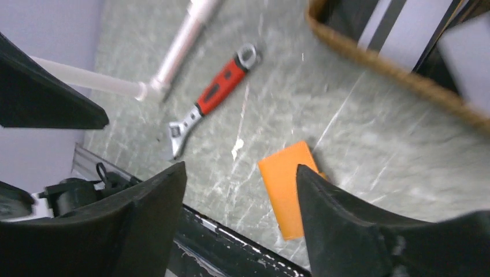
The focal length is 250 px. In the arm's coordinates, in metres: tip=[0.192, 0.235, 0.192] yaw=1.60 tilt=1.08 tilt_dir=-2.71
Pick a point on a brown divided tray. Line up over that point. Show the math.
Brown divided tray: at (420, 85)
Spot straight below the gripper: (336, 163)
Offset right in the picture: about 0.087 m
Offset up in the picture: about 0.069 m
Picture right, in the arm's axes = (cos(yaw), sin(yaw)) = (cos(1.60), sin(1.60)) = (-0.029, 1.000)
Picture up, in the arm's axes = (-sin(yaw), cos(yaw)) = (-1.000, -0.029)
Move = offset right * picture right + offset up * picture up = 0.087 * (-0.029, 1.000) + 0.069 * (-1.000, -0.029) = (-0.072, 0.085) m
New position = tip + move = (0.192, 0.235) + (-0.072, 0.085) = (0.120, 0.320) m
Length of the move = sqrt((-0.072)^2 + 0.085^2) = 0.111 m
Lined up before moving (within 0.02 m)? 0.111 >= 0.02, so no
